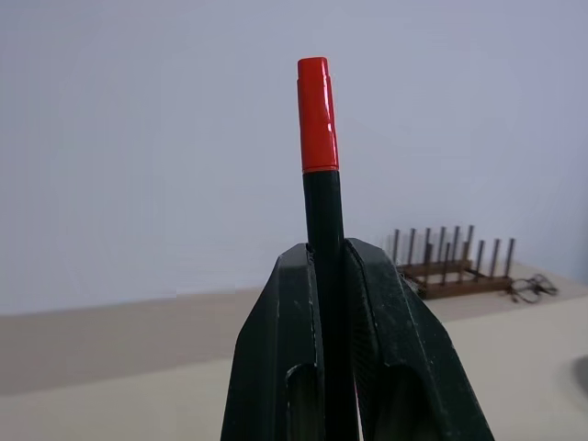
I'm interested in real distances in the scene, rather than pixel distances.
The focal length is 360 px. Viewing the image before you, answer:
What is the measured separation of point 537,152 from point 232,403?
96.3 centimetres

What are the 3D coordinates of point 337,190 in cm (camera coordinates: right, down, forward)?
(1.2, -0.9, 10.1)

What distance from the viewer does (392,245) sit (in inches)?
28.68

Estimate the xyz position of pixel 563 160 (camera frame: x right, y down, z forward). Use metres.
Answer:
(0.642, -0.146, 0.851)

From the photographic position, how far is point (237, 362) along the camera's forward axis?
0.063 m

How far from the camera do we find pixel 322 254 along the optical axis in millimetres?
95

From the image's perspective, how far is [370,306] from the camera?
0.067m

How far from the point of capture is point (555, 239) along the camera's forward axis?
0.906 meters

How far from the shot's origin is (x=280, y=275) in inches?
3.14

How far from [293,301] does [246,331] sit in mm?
10

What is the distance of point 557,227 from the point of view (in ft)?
2.942

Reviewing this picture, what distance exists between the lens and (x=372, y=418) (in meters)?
0.064

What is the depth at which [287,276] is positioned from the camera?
7.9cm

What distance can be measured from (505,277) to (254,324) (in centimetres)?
75.7

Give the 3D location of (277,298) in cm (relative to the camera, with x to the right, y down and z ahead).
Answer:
(-0.3, 1.5, 7.2)

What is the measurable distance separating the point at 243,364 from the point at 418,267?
72.6 cm
